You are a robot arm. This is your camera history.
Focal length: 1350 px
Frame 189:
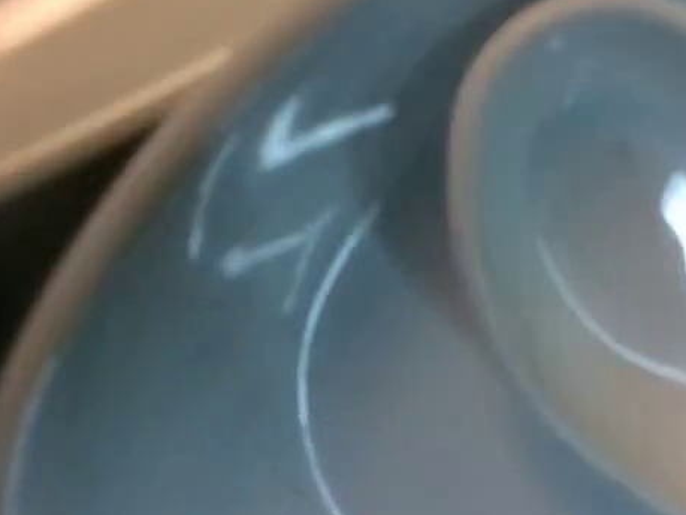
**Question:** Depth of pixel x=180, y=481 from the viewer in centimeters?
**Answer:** 16.2 centimeters.

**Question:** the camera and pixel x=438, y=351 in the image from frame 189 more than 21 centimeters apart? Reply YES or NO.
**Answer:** NO.

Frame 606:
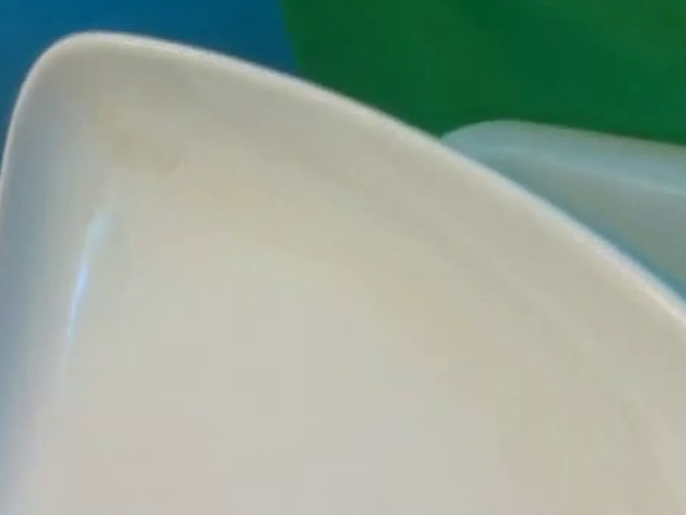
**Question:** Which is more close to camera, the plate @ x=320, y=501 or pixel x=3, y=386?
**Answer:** The plate @ x=320, y=501.

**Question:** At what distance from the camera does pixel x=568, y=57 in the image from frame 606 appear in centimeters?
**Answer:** 45.3 centimeters.

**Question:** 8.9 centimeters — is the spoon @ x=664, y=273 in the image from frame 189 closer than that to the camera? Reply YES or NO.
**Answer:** NO.

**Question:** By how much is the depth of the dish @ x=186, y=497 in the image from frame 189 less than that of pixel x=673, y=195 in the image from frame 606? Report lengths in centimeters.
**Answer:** 24.2 centimeters.

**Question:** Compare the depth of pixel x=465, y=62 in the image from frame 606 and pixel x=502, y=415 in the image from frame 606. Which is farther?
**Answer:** Pixel x=465, y=62 in the image from frame 606.

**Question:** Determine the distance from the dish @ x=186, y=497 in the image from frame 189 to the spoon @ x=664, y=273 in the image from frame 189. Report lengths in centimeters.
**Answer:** 6.3 centimeters.

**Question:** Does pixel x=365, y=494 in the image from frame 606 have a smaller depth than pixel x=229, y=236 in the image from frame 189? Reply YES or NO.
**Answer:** NO.

